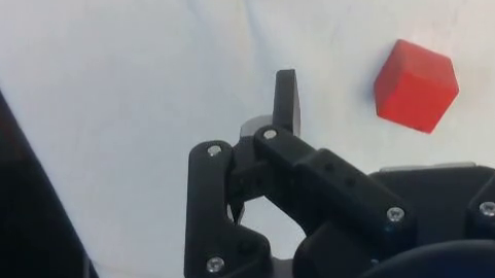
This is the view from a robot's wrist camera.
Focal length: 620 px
Any idea how wide the red cube is?
(a) 12 cm
(b) 7 cm
(c) 4 cm
b

Please report the distance between the lens and the red cube.
(a) 33 cm
(b) 107 cm
(c) 49 cm
(d) 73 cm
c

